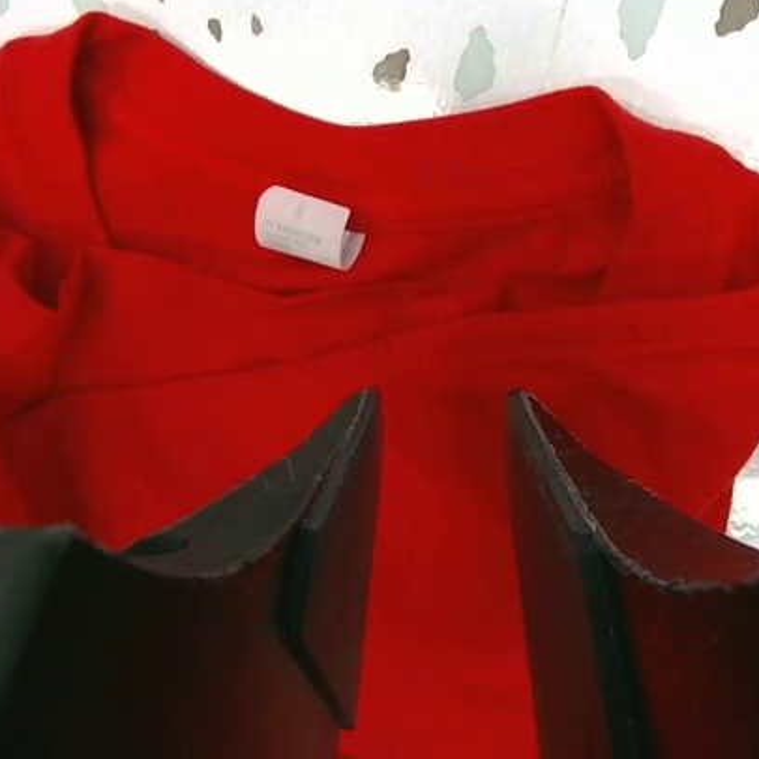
Taking its longest dimension, the white neck label @ 302,225 measures about 29 mm.
The distance from the camera to the white neck label @ 302,225 is 178 mm.
In reality, the white neck label @ 302,225 is 15 mm wide.
